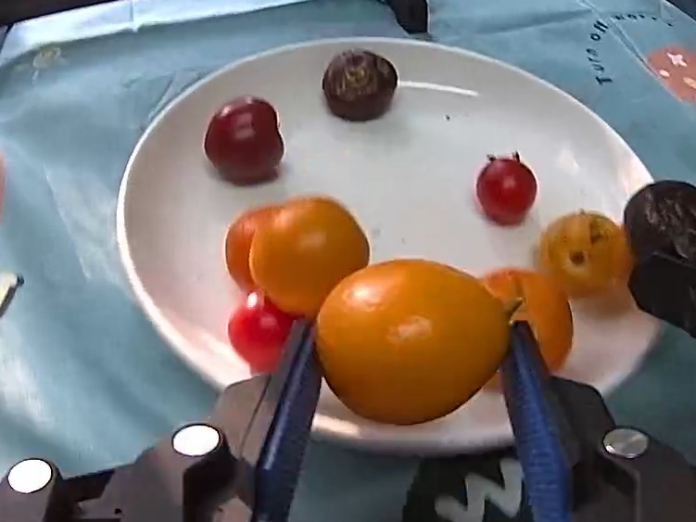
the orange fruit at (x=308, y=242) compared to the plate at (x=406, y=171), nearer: orange fruit
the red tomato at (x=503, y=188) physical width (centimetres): 3.1
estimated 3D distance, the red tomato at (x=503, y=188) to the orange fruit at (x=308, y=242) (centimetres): 12.2
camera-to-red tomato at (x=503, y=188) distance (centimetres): 26.9
